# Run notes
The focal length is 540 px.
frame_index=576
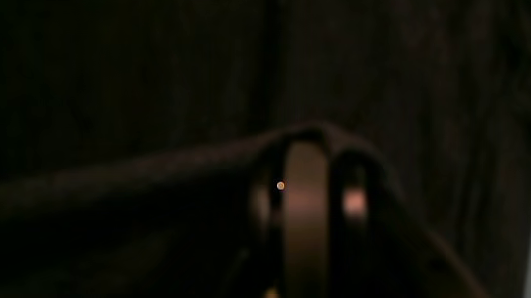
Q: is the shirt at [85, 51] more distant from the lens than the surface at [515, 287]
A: yes
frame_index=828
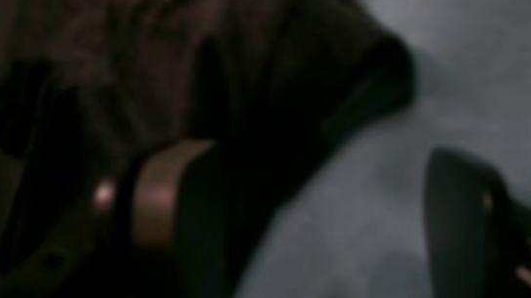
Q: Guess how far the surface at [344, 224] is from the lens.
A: 13.2 cm
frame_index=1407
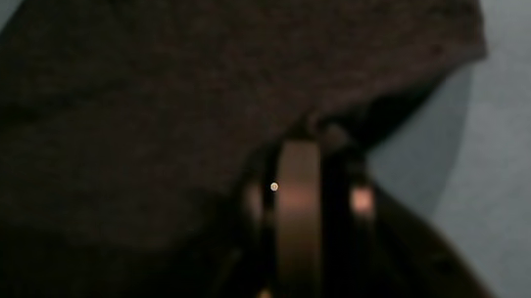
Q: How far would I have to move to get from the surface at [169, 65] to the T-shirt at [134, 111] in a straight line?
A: 2.0 cm
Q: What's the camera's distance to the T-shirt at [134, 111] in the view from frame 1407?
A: 19.6 cm
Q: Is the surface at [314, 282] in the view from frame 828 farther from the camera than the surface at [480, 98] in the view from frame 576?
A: no
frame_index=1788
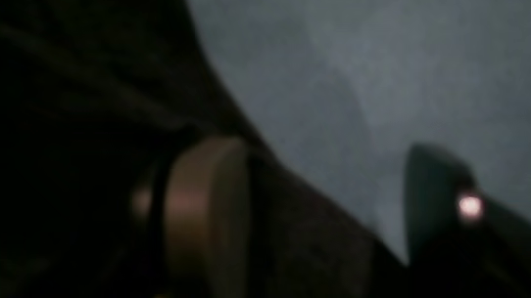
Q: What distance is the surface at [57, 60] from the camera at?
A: 10.4 cm
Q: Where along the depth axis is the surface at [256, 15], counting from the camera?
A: 12.6 cm
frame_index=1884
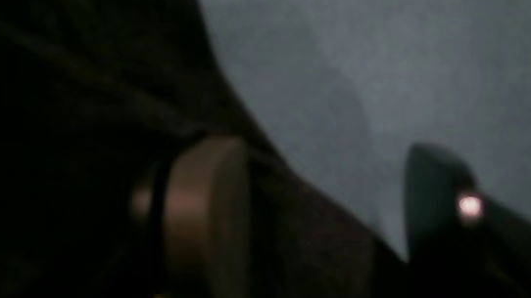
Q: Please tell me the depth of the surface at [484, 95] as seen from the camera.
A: 13.7 cm
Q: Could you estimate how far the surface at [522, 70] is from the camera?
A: 13.7 cm
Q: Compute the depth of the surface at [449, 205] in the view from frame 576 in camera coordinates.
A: 18.2 cm
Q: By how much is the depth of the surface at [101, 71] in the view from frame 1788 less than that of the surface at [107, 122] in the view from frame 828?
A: 12.2 cm
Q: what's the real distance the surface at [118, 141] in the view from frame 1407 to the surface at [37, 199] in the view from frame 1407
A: 3.3 cm
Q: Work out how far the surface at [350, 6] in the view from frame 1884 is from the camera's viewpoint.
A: 13.3 cm
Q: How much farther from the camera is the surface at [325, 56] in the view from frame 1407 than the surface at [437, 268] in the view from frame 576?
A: 11.3 cm
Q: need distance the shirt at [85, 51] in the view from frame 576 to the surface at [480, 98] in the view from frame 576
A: 14.5 cm
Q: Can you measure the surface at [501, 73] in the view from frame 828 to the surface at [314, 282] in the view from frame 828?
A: 6.8 cm
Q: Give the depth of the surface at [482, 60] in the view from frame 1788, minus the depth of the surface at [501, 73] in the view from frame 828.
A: 2.5 cm
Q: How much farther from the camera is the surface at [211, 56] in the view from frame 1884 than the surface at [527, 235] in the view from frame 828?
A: 5.3 cm
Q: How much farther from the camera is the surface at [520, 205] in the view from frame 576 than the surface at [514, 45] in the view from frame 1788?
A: 4.7 cm
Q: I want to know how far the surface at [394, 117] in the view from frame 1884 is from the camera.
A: 13.6 cm
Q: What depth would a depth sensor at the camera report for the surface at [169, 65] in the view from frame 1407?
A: 20.0 cm
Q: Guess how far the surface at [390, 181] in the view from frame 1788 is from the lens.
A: 12.9 cm
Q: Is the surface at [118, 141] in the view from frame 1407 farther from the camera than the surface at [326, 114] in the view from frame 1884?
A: yes
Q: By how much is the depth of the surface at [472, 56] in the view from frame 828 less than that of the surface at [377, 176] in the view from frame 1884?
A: 2.2 cm
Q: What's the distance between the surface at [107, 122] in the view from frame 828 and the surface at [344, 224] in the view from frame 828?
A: 13.0 cm
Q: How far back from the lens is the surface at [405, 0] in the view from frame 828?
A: 12.9 cm
